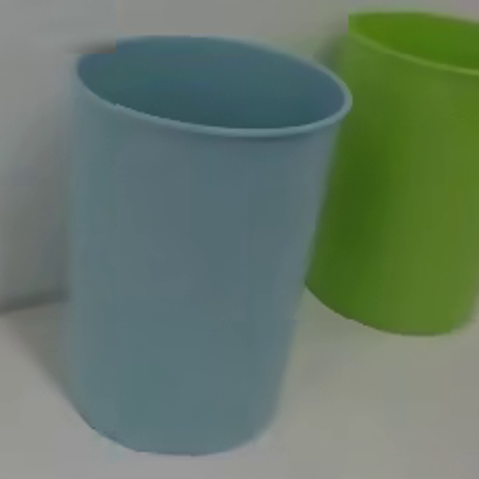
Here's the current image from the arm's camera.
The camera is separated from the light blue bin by 437 mm.
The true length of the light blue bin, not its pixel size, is 269 mm.
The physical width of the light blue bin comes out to 148 mm.
